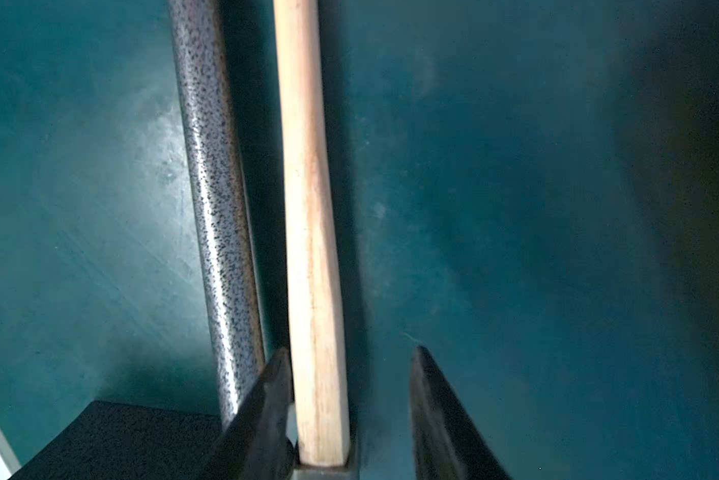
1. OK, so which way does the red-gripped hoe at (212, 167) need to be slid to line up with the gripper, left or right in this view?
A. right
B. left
A
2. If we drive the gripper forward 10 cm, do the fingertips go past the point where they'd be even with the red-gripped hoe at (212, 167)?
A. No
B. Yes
B
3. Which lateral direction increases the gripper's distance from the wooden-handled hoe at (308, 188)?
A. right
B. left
A
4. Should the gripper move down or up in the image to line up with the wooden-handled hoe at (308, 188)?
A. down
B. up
B
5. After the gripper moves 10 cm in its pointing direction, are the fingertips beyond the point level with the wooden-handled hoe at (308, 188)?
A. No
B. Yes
B
